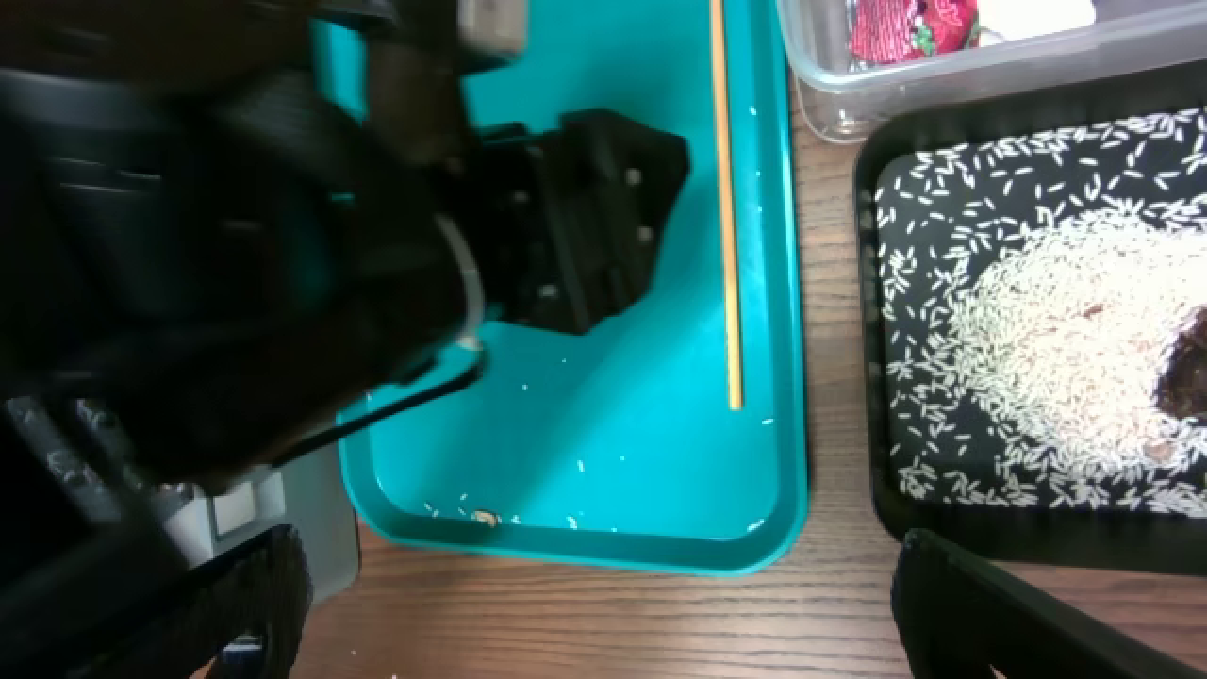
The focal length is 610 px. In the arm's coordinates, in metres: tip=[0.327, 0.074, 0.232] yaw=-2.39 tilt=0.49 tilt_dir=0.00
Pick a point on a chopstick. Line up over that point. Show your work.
Chopstick: at (736, 323)
Going straight down, the gripper lands at: (768, 363)
Offset right in the image ≈ -0.016 m
Offset up in the image ≈ 0.019 m
Image right, in the arm's axes = (cos(yaw), sin(yaw)) = (cos(-2.39), sin(-2.39)) = (-0.731, -0.683)
Image up, in the arm's axes = (-sin(yaw), cos(yaw)) = (0.683, -0.731)
Move = offset right · image right + offset up · image up = -0.016 · (-0.731, -0.683) + 0.019 · (0.683, -0.731) = (0.025, -0.003) m
Goal = tip + move = (0.327, 0.074) + (0.025, -0.003) = (0.352, 0.071) m
Distance to move = √(0.025² + (-0.003)²) = 0.025 m
Lined up already (within 0.02 m)? 0.025 ≥ 0.02, so no
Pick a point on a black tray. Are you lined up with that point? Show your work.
Black tray: at (1104, 538)
Going straight down, the gripper lands at: (768, 363)
Offset right in the image ≈ 0.145 m
Offset up in the image ≈ -0.068 m
Image right, in the arm's axes = (cos(yaw), sin(yaw)) = (cos(-2.39), sin(-2.39)) = (-0.731, -0.683)
Image up, in the arm's axes = (-sin(yaw), cos(yaw)) = (0.683, -0.731)
Move = offset right · image right + offset up · image up = 0.145 · (-0.731, -0.683) + (-0.068) · (0.683, -0.731) = (-0.152, -0.049) m
Goal = tip + move = (0.327, 0.074) + (-0.152, -0.049) = (0.175, 0.025) m
Distance to move = √((-0.152)² + (-0.049)²) = 0.160 m
Lined up (within 0.02 m)? 0.160 ≥ 0.02, so no
